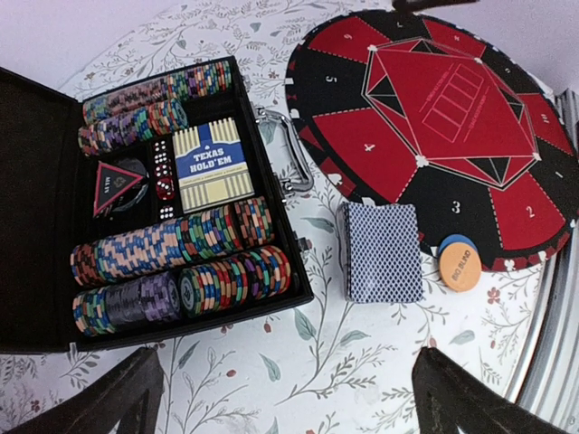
the black case located at (47, 175) range from camera:
25.1 cm
TCP lateral offset to the blue disc located at (453, 239):
Right: 16.4 cm
the black case located at (47, 175) offset from gripper (L/R):
Left: 24.8 cm
end effector approach offset of the blue disc located at (453, 239):
17.6 cm
